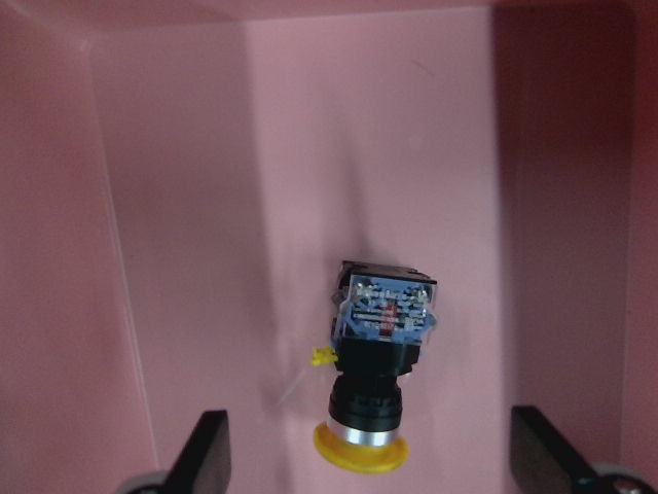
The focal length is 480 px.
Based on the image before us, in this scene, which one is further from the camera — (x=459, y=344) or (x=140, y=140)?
(x=459, y=344)

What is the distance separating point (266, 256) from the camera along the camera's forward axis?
0.642 feet

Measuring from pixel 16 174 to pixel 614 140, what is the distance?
23.0cm

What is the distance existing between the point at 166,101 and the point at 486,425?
0.642ft

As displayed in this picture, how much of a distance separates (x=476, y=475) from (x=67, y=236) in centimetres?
20.5

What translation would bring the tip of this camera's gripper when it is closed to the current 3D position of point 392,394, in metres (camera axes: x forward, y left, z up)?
(0.021, -0.011, 0.002)

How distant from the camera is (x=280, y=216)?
7.61 inches

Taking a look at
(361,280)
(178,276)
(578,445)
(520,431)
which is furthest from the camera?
(578,445)

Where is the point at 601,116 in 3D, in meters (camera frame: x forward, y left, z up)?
(0.198, -0.113, 0.055)

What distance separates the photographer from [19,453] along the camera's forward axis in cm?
15.2

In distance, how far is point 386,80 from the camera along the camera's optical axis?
18.7cm

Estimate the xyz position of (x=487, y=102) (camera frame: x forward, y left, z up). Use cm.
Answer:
(19.3, -6.4, 5.9)

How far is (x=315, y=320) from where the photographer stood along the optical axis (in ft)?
0.665

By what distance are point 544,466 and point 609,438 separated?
135 millimetres

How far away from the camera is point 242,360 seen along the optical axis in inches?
7.99

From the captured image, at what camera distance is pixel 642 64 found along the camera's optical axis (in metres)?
0.193

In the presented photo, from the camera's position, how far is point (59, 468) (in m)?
0.167

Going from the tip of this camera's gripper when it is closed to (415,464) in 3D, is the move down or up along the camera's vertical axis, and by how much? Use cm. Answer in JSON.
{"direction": "down", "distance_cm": 4.2}

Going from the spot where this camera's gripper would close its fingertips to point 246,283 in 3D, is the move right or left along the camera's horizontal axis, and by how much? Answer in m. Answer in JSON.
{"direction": "left", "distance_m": 0.047}

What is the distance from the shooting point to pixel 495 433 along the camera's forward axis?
0.723 feet

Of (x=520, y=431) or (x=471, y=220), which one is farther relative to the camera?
(x=471, y=220)

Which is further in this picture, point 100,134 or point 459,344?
point 459,344

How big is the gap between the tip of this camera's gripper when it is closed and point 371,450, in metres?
0.029

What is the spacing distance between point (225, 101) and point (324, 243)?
0.068 meters

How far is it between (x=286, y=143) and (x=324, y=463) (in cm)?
14.2

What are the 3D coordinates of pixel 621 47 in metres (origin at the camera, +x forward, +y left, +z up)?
(0.193, -0.119, 0.082)

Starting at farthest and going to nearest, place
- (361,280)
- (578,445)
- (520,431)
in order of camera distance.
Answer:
(578,445)
(361,280)
(520,431)
